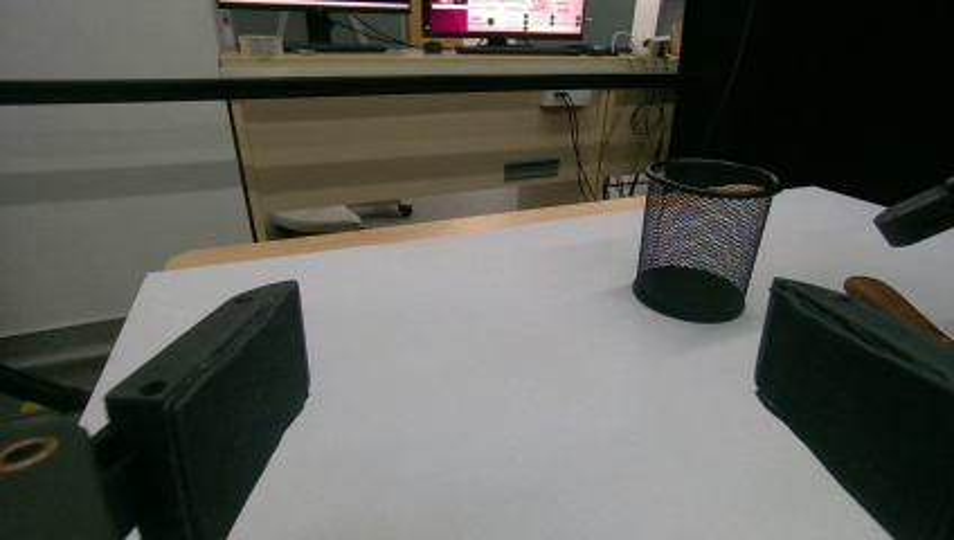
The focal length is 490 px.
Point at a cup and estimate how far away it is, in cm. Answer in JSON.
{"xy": [709, 196], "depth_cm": 30.8}
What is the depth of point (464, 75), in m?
1.164
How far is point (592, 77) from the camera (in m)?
1.283
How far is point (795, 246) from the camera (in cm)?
48.6
